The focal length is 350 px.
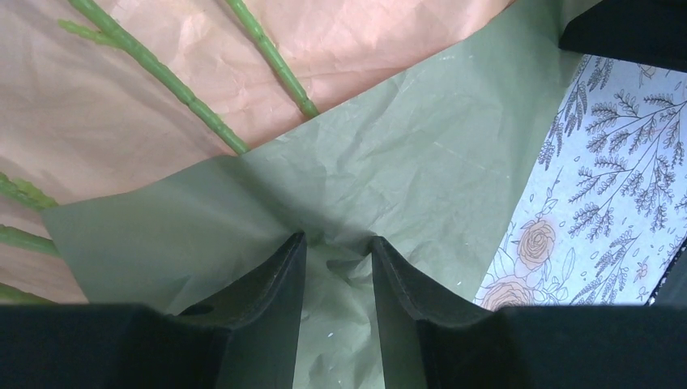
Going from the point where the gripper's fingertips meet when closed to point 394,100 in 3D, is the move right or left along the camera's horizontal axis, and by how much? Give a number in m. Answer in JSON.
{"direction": "right", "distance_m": 0.023}

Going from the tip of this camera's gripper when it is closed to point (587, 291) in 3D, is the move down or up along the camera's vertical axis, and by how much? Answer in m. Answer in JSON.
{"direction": "down", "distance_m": 0.040}

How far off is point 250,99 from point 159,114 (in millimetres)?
33

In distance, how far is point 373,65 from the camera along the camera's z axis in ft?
0.487

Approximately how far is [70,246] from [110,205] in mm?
20

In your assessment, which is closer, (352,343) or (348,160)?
(348,160)

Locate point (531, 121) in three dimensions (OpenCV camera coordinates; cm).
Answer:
(9.6, -3.9, 17.8)

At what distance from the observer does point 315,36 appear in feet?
0.455

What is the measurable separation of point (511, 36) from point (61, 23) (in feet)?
0.589

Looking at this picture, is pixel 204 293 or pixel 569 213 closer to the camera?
pixel 204 293

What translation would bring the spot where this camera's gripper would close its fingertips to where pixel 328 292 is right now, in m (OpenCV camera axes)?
(-0.005, 0.024, 0.007)

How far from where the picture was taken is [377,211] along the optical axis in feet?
0.503

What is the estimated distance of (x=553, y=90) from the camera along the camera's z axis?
0.591 feet

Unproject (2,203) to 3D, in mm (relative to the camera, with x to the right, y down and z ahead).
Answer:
(-116, 2, 117)

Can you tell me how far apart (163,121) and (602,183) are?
23.3 centimetres

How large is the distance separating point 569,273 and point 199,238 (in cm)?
20.8

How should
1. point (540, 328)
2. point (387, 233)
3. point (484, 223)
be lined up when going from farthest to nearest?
point (484, 223) > point (387, 233) > point (540, 328)

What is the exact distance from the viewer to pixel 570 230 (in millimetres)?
203

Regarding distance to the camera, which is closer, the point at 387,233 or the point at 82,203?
the point at 82,203

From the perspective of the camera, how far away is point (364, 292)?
163mm

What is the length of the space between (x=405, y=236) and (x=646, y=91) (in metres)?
0.172

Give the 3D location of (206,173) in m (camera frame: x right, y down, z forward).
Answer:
(-0.053, -0.009, 0.132)

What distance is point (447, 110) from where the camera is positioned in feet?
0.512

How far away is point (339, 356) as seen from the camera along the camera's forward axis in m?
0.164

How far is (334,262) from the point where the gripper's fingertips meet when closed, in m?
0.011

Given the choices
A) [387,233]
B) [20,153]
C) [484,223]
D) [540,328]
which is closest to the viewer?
[540,328]

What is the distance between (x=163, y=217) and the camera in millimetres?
130
